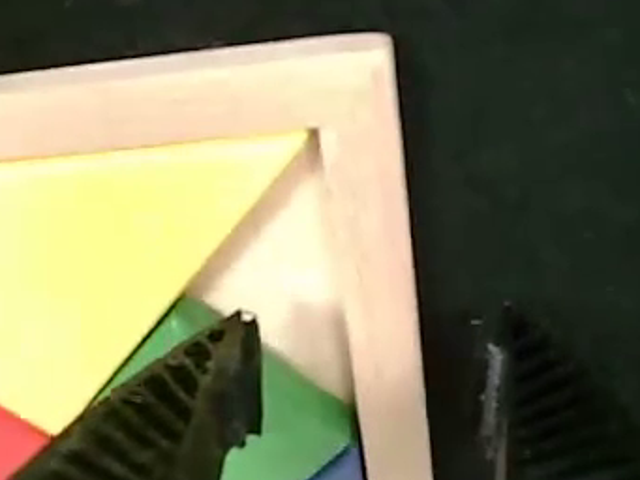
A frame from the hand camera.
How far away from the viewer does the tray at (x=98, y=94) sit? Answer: ~119 mm
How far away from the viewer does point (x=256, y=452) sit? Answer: ~148 mm
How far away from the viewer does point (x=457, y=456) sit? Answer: ~154 mm
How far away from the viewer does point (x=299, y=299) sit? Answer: ~137 mm
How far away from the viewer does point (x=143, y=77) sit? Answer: ~118 mm
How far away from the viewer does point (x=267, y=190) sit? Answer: ~127 mm
